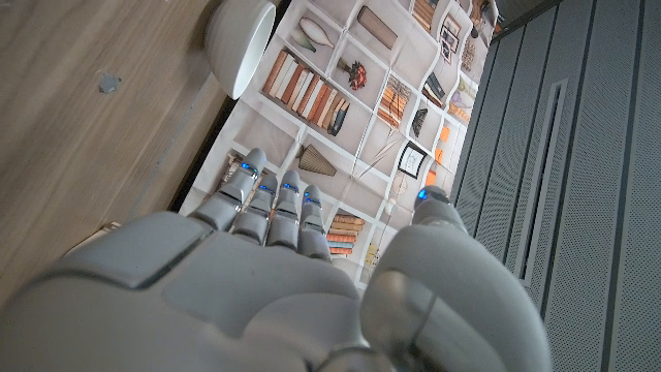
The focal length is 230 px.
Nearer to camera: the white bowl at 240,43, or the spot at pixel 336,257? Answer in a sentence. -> Between the white bowl at 240,43 and the spot at pixel 336,257, the one closer to the camera is the white bowl at 240,43.
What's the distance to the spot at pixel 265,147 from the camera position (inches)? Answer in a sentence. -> The z-distance from the camera to the spot at pixel 265,147 is 25.8 inches.
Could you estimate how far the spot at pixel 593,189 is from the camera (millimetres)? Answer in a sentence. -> The distance from the camera to the spot at pixel 593,189 is 1103 millimetres.
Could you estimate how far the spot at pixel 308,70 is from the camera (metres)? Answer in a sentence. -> In camera coordinates, the spot at pixel 308,70 has a depth of 0.706 metres.
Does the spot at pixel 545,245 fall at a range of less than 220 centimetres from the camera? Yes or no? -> Yes.
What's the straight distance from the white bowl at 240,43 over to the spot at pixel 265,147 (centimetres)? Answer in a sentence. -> The vector from the white bowl at 240,43 to the spot at pixel 265,147 has a length of 37.2 centimetres.
